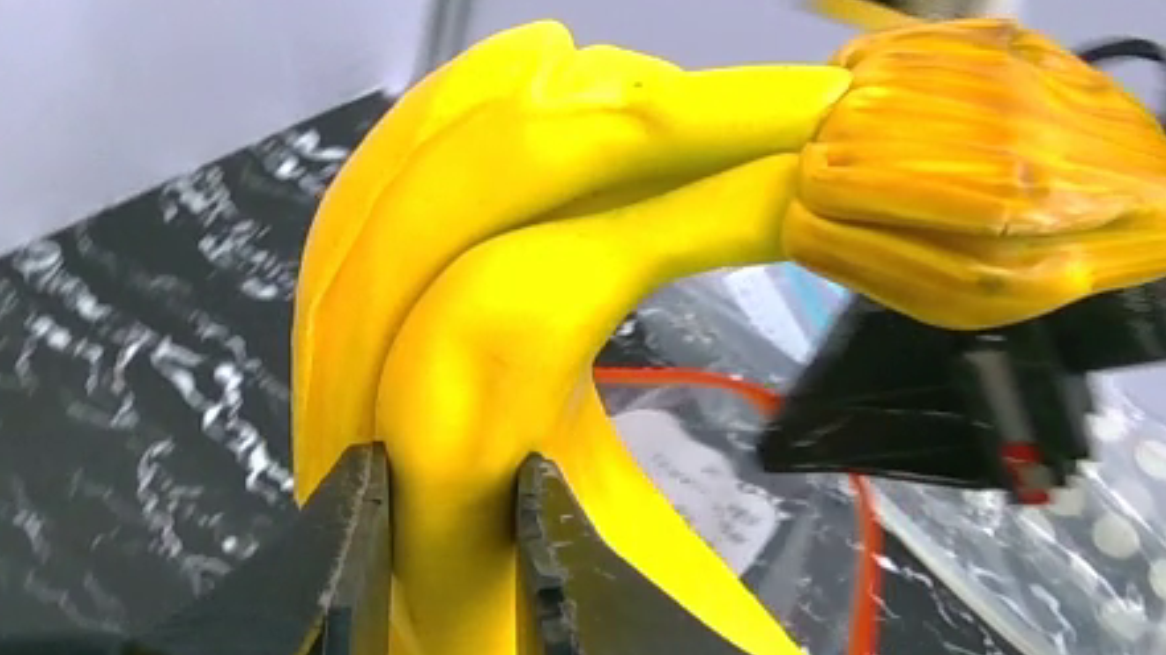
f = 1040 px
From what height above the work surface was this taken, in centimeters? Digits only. 49.8
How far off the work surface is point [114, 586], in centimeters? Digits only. 0.0
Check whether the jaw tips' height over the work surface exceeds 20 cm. yes
